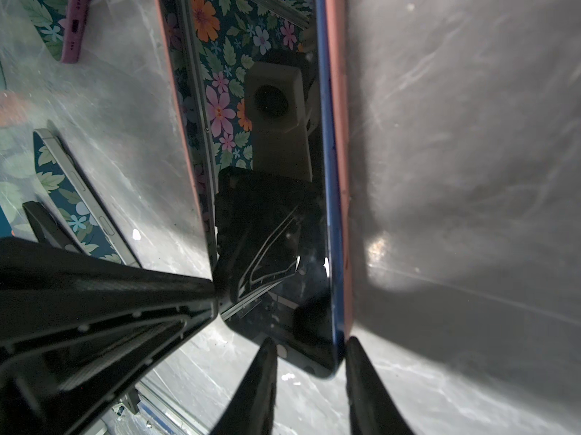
Where along the depth axis is point (403, 19), counting from the camera? Round it.
Somewhere near 6 centimeters.

Please determine how far apart point (452, 307) and point (43, 198) are. Round it.
Looks like 41 centimeters.

How far away from the viewer does point (381, 110) sit? Round it.
It's roughly 7 centimeters from the lens.

Estimate how far from the lens point (452, 307) is. Round it.
That's 8 centimeters.

Which one's further back, point (43, 198) or point (430, 243)?
Point (43, 198), by depth.

Point (119, 203): more than 27 centimeters from the lens or not?
no

